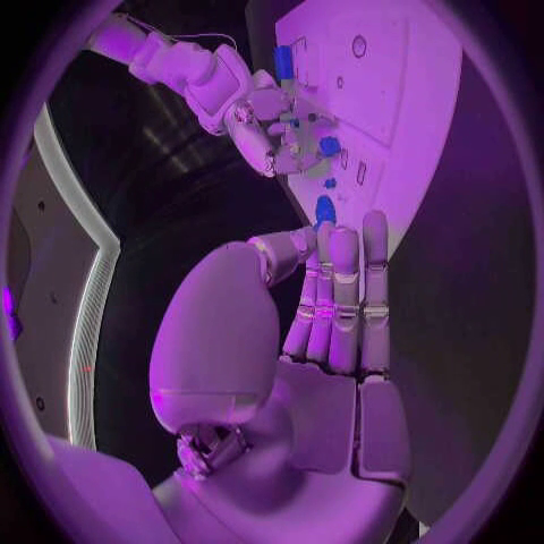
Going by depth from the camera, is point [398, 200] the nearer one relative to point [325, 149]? yep
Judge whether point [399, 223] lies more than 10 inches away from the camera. nope
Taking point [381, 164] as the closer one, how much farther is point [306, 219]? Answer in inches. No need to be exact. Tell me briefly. 10 inches behind.
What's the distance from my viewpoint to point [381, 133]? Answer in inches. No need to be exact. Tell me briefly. 4 inches.
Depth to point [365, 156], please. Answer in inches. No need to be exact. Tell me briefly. About 6 inches from the camera.
